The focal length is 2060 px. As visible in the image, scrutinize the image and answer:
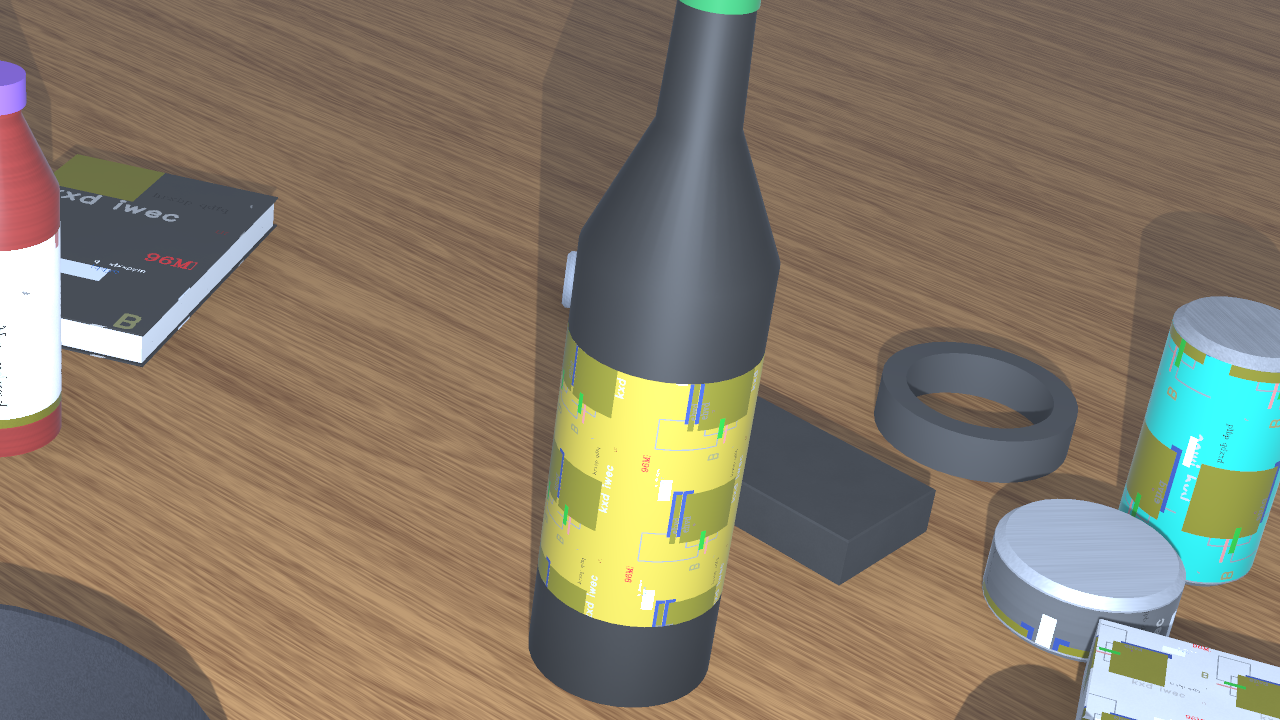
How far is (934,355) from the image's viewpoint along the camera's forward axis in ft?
3.524

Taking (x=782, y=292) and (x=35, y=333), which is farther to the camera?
(x=782, y=292)

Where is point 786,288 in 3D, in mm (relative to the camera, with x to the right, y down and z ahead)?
(84, -41, 1175)

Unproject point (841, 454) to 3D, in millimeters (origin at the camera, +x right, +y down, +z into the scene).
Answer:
(95, 45, 971)

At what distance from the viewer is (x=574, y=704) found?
0.820 m

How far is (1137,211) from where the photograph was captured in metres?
1.341

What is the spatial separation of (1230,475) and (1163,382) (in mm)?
51

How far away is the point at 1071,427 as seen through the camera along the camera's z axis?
1028mm

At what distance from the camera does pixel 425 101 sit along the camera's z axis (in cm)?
135.0

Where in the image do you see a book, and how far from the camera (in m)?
(145, 253), 1.073 m

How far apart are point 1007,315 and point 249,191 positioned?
437 mm

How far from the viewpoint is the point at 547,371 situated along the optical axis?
3.460ft

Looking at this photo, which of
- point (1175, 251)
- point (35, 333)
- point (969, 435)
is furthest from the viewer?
point (1175, 251)

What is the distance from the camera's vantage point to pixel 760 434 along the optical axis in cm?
97.8

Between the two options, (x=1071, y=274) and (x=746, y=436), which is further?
(x=1071, y=274)

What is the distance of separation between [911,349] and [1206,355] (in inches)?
7.97

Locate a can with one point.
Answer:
[1079, 575]

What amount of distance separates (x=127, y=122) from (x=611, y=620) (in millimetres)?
601

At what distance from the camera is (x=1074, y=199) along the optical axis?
1.346 m
